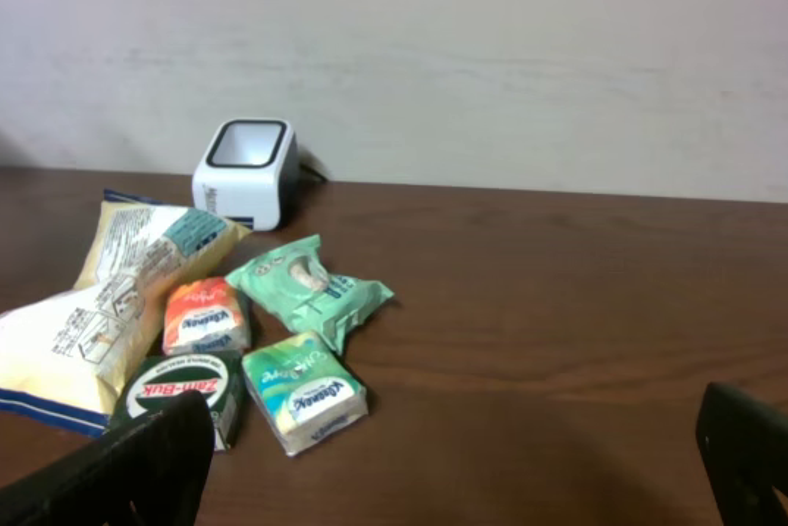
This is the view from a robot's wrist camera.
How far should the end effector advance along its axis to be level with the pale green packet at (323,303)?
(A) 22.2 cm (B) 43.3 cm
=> A
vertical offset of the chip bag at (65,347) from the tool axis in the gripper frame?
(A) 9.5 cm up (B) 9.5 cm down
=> B
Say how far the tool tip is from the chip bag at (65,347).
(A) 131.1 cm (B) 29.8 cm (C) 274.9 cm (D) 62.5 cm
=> B
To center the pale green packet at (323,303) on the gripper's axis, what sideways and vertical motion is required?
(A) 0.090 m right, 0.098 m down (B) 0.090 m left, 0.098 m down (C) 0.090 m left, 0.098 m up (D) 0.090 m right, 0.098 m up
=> B
